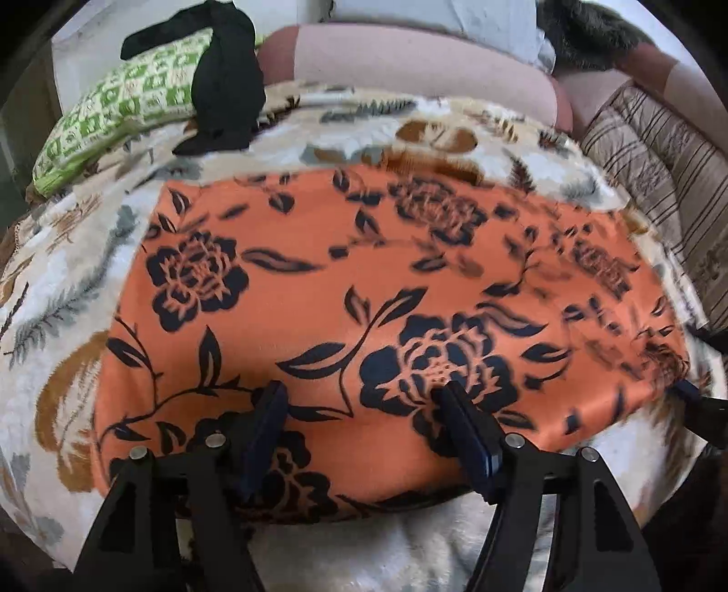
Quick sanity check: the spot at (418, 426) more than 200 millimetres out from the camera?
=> No.
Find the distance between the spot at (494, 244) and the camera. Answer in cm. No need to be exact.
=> About 18 centimetres.
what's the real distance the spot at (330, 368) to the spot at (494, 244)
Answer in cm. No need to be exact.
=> About 14 centimetres.
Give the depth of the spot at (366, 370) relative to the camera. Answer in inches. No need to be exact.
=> About 5 inches.
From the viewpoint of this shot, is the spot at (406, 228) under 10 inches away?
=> Yes.
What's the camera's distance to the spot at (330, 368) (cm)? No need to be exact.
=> About 13 centimetres.
